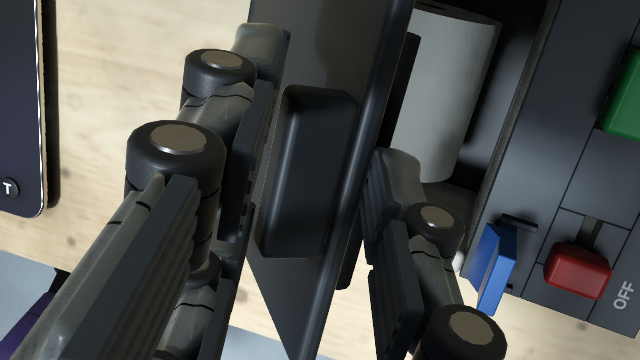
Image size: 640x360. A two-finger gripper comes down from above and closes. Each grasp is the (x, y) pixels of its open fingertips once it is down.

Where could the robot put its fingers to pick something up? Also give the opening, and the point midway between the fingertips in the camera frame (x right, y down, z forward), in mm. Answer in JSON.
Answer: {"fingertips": [[560, 302], [589, 224]], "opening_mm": 39, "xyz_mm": [110, 36, 255]}

